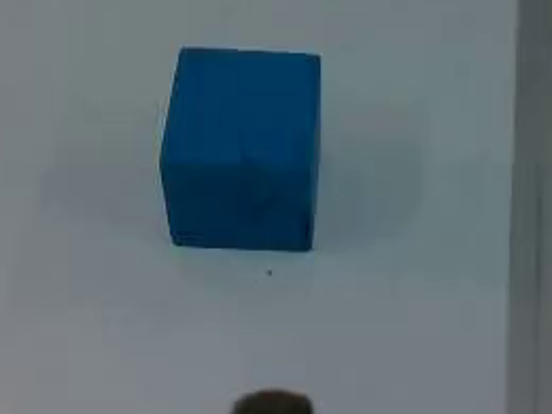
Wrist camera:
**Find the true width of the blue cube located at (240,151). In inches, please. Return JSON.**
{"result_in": 2.0}

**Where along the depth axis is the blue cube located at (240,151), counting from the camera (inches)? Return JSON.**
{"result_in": 16.2}

